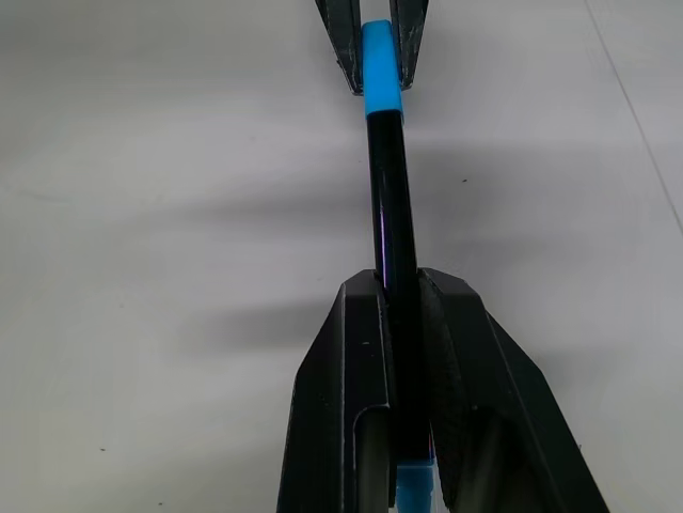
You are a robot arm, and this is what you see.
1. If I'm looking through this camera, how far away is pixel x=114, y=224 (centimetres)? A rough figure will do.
~15 centimetres.
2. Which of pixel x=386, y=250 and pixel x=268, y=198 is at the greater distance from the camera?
Pixel x=268, y=198.
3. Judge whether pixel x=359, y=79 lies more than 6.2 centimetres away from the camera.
Yes.
